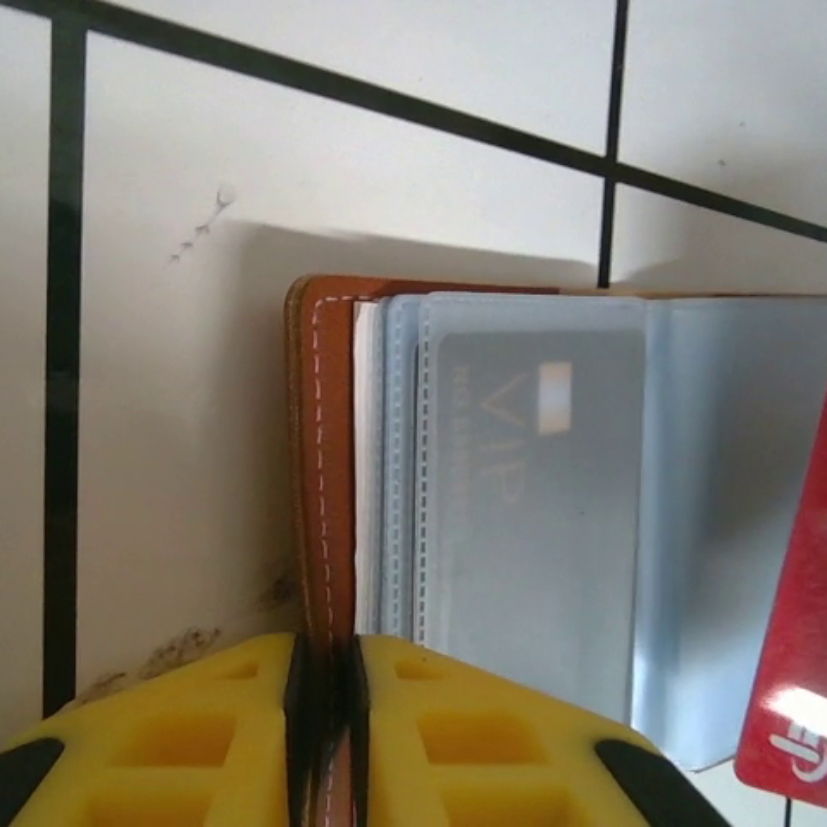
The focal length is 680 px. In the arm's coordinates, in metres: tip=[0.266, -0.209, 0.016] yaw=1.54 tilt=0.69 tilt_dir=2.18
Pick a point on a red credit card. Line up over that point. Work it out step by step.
Red credit card: at (807, 745)
Going straight down, the gripper lands at: (329, 665)
Offset right in the picture ~ 0.080 m
Offset up in the picture ~ -0.023 m
Picture right, in the arm's axes = (cos(yaw), sin(yaw)) = (cos(1.54), sin(1.54)) = (0.031, 1.000)
Picture up, in the arm's axes = (-sin(yaw), cos(yaw)) = (-1.000, 0.031)
Move = offset right * picture right + offset up * picture up = 0.080 * (0.031, 1.000) + (-0.023) * (-1.000, 0.031) = (0.025, 0.079) m
New position = tip + move = (0.266, -0.209) + (0.025, 0.079) = (0.291, -0.130) m
Length of the move = sqrt(0.025**2 + 0.079**2) = 0.083 m
Lined up already (within 0.02 m)? 0.083 >= 0.02, so no
